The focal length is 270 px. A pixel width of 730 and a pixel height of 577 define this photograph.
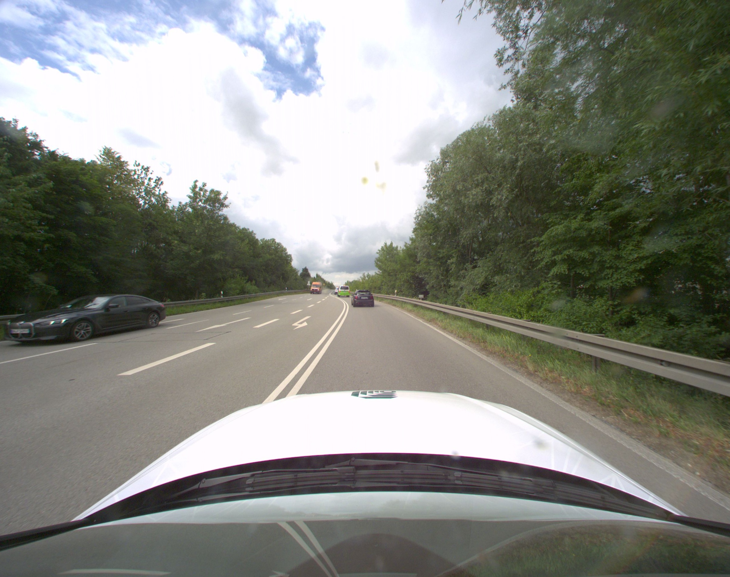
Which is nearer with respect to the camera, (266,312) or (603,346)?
(603,346)

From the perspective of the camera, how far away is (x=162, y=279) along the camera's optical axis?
3031cm

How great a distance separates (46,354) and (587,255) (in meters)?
16.1

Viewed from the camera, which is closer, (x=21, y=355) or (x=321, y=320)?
(x=21, y=355)

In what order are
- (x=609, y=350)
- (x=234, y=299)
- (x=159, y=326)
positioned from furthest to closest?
(x=234, y=299) → (x=159, y=326) → (x=609, y=350)

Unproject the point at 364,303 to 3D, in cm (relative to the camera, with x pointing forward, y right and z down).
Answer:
(2232, -44, 131)

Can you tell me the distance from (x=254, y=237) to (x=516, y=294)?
45686 millimetres

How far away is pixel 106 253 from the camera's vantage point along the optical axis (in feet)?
63.7

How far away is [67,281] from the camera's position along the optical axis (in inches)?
828

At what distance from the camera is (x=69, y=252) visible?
56.4ft

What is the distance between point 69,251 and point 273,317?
14432mm

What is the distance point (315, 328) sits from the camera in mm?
10158

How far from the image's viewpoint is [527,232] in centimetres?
1304

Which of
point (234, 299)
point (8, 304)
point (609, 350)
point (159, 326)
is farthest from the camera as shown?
point (234, 299)

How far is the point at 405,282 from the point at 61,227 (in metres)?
26.9

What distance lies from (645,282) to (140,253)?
37.7 metres

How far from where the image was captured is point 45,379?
4.91 metres

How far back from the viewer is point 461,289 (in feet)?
55.0

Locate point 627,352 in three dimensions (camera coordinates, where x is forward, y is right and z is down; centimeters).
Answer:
(362, 340, 86)

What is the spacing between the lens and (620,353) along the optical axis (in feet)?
11.9

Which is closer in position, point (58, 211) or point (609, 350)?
point (609, 350)

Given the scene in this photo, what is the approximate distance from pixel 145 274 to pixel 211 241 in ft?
20.6

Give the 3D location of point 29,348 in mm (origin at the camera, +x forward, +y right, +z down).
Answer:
(7723, -9640, 1721)
